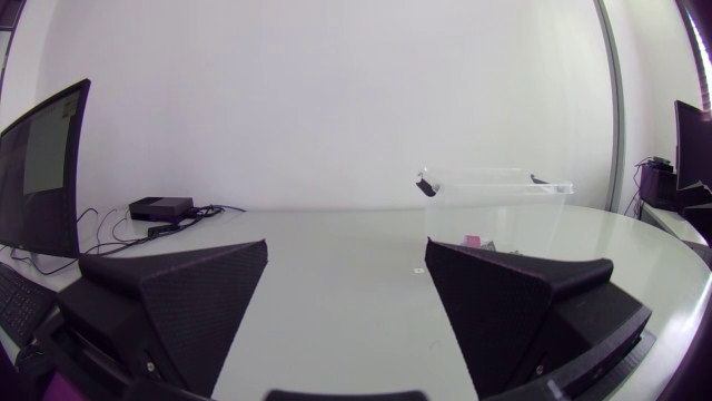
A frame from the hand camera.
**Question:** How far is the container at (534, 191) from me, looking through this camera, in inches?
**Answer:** The estimated depth of the container at (534, 191) from the camera is 12.7 inches.

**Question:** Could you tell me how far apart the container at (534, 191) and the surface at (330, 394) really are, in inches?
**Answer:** A string stretched from the container at (534, 191) to the surface at (330, 394) would measure 15.7 inches.

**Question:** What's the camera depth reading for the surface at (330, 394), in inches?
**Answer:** The surface at (330, 394) sits 7.4 inches from the camera.

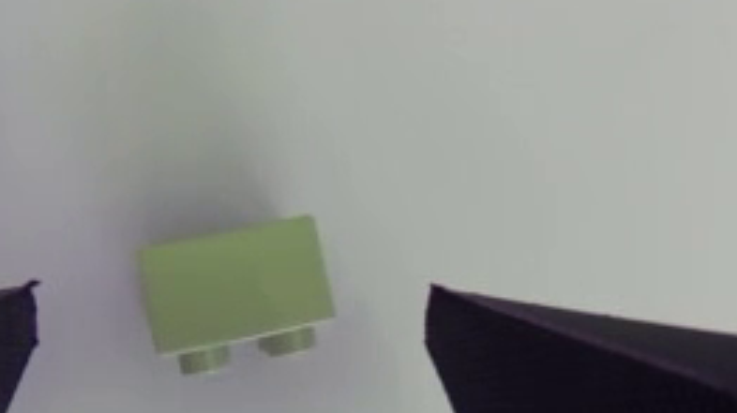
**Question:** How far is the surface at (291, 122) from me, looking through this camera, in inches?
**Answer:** The estimated depth of the surface at (291, 122) from the camera is 5.8 inches.

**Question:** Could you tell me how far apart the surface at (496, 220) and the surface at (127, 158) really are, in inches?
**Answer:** A string stretched from the surface at (496, 220) to the surface at (127, 158) would measure 3.5 inches.

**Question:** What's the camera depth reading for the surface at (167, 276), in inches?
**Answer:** The surface at (167, 276) sits 4.2 inches from the camera.

